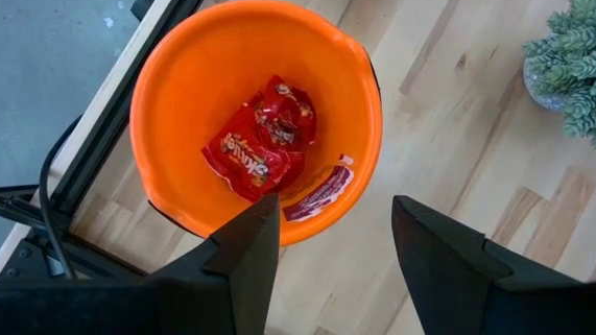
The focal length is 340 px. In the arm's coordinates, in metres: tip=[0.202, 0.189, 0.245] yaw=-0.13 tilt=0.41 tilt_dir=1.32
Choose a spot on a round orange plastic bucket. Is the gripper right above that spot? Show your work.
Round orange plastic bucket: at (246, 41)
Where the gripper would land: (307, 184)
Offset right in the picture ≈ -0.048 m
Offset up in the picture ≈ 0.111 m
Picture right, in the arm's axes = (cos(yaw), sin(yaw)) = (cos(-0.13), sin(-0.13)) = (0.992, -0.130)
Picture up, in the arm's axes = (-sin(yaw), cos(yaw)) = (0.130, 0.992)
Move = offset right × picture right + offset up × picture up = -0.048 × (0.992, -0.130) + 0.111 × (0.130, 0.992) = (-0.033, 0.116) m
New position = tip + move = (0.202, 0.189) + (-0.033, 0.116) = (0.169, 0.305) m
Distance to move = √((-0.033)² + 0.116²) = 0.121 m
Lined up (within 0.02 m)? 0.121 ≥ 0.02, so no
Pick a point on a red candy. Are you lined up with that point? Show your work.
Red candy: at (254, 156)
Where the gripper would land: (307, 184)
Offset right in the picture ≈ -0.047 m
Offset up in the picture ≈ 0.025 m
Picture right, in the arm's axes = (cos(yaw), sin(yaw)) = (cos(-0.13), sin(-0.13)) = (0.992, -0.130)
Picture up, in the arm's axes = (-sin(yaw), cos(yaw)) = (0.130, 0.992)
Move = offset right × picture right + offset up × picture up = -0.047 × (0.992, -0.130) + 0.025 × (0.130, 0.992) = (-0.043, 0.031) m
New position = tip + move = (0.202, 0.189) + (-0.043, 0.031) = (0.159, 0.220) m
Distance to move = √((-0.043)² + 0.031²) = 0.053 m
Lined up (within 0.02 m)? 0.053 ≥ 0.02, so no
